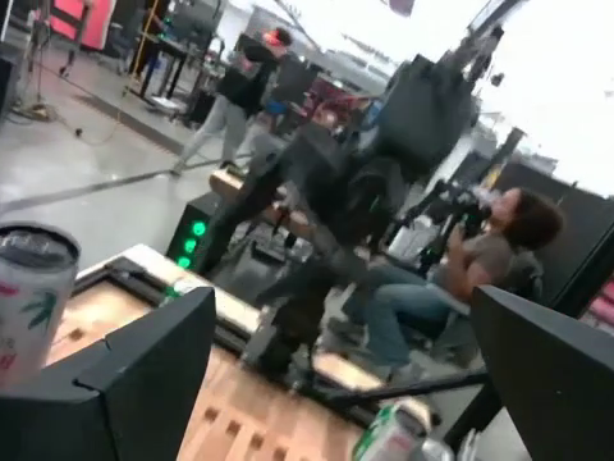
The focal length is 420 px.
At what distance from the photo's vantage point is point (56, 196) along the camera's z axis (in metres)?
2.772

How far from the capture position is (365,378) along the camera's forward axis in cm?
91.2

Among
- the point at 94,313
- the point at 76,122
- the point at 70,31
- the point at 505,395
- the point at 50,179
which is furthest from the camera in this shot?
the point at 70,31

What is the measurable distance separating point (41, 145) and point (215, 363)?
11.189ft

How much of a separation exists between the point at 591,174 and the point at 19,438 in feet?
17.215

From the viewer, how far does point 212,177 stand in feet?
6.063

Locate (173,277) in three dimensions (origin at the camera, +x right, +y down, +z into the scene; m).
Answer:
(-0.291, 0.102, 0.905)

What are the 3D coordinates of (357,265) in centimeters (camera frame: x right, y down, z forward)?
(4.0, 2.8, 32.8)

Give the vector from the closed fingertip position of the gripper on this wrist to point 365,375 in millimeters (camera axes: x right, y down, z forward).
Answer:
(119, 305, 814)

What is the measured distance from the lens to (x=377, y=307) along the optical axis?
7.137 ft

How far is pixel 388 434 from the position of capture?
1.919ft

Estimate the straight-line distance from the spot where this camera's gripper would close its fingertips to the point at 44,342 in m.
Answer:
0.265

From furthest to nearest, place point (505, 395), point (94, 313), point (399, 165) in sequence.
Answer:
point (94, 313), point (399, 165), point (505, 395)

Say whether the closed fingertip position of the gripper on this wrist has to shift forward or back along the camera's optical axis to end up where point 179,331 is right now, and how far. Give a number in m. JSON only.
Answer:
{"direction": "back", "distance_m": 0.027}

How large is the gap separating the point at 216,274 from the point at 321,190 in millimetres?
2319

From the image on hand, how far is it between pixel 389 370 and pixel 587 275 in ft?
5.200

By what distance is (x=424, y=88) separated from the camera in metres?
0.296

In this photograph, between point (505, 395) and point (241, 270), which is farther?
point (241, 270)

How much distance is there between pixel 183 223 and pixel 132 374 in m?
2.411

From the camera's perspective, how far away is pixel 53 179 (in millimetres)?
2949

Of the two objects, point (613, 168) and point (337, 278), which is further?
point (613, 168)

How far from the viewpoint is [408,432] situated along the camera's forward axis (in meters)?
0.575

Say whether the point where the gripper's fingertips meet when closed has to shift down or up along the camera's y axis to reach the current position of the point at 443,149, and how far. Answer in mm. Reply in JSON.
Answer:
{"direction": "up", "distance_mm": 78}

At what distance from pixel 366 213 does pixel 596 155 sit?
4966 mm

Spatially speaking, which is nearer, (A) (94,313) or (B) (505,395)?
(B) (505,395)

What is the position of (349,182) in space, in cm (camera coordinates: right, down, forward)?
(3.4, -3.9, 33.4)

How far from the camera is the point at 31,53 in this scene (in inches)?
165.10
